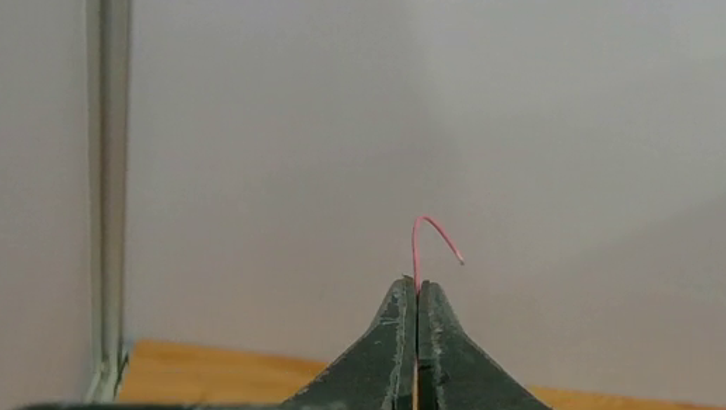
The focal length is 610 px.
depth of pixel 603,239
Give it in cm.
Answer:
73.3 centimetres
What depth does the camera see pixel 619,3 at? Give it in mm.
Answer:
557 millimetres
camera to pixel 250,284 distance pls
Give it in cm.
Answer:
76.9 centimetres
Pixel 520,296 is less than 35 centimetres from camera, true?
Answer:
no
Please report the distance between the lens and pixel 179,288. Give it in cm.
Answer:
77.1 centimetres
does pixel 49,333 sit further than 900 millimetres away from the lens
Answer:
no
